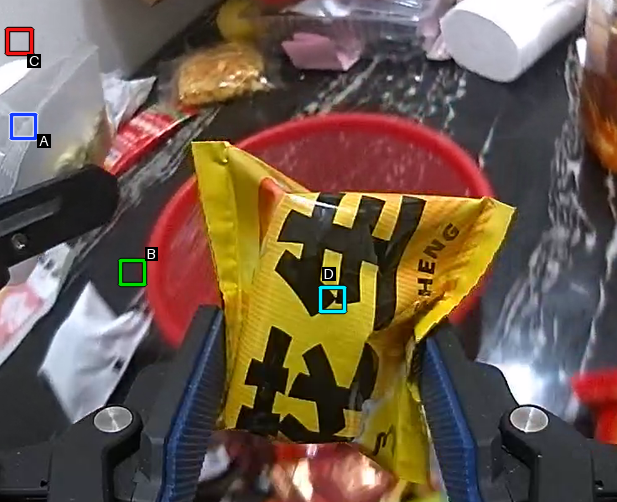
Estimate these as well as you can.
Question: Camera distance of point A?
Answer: Estimated at 5.0 inches.

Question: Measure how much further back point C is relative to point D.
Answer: It's 12.8 inches deeper.

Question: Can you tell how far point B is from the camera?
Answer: 13.5 inches from the camera.

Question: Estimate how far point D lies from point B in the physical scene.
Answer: I'd say 10.8 inches.

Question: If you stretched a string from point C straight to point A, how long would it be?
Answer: Just about 15.9 inches.

